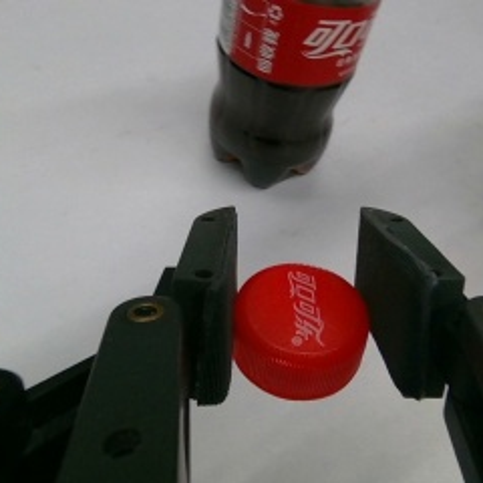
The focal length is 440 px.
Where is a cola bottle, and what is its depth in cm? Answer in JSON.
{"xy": [290, 41], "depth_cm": 15.7}
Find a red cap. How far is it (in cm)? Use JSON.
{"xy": [300, 316], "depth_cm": 9.3}
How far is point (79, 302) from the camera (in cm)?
17.4
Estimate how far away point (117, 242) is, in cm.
19.3
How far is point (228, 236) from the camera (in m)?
0.098
